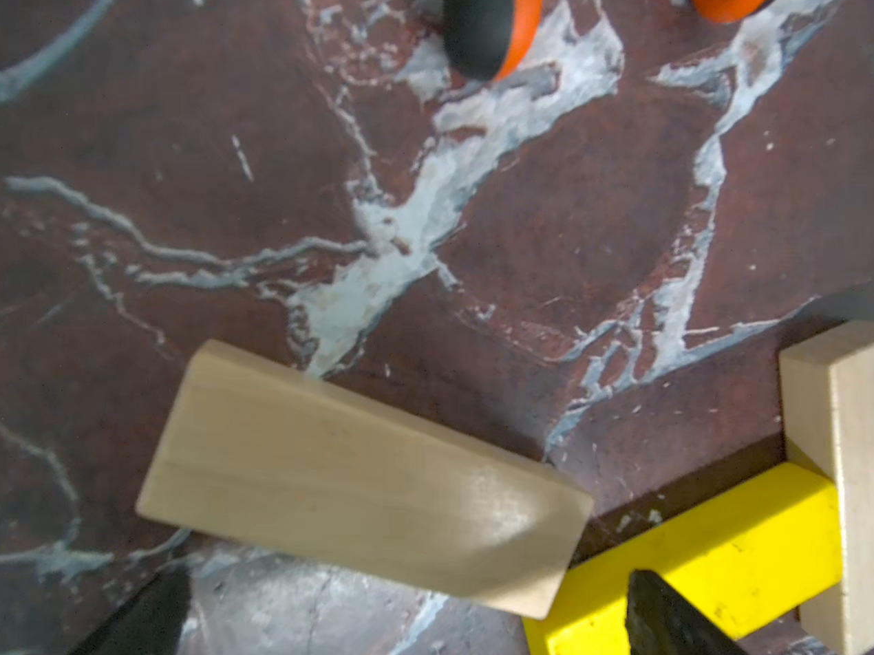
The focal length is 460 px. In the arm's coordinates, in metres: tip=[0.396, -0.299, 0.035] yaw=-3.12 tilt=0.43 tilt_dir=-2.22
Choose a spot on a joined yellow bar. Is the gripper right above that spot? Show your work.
Joined yellow bar: at (746, 552)
Where the gripper would land: (402, 588)
Error right in the image ≈ 0.092 m
Error up in the image ≈ -0.006 m (measured parallel to the ground, though from here the point appears above the landing spot)
Image right, in the arm's axes = (cos(yaw), sin(yaw)) = (cos(-3.12), sin(-3.12)) = (-1.000, -0.022)
Image up, in the arm's axes = (-sin(yaw), cos(yaw)) = (0.022, -1.000)
Move = error right · image right + error up · image up = 0.092 · (-1.000, -0.022) + (-0.006) · (0.022, -1.000) = (-0.092, 0.004) m
Target = tip + move = (0.396, -0.299) + (-0.092, 0.004) = (0.304, -0.295) m
Length of the move = √((-0.092)² + 0.004²) = 0.092 m
Lined up (within 0.02 m)? 0.092 ≥ 0.02, so no
